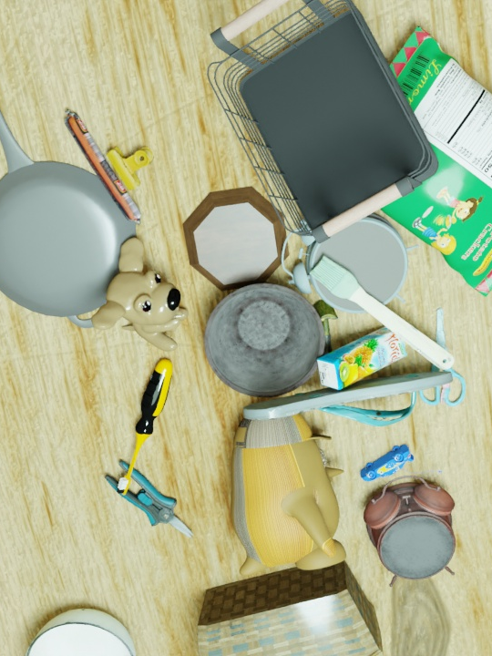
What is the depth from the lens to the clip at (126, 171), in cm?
98.1
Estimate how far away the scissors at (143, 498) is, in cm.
113.7
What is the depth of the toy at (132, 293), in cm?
100.9
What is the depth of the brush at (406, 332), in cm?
101.1
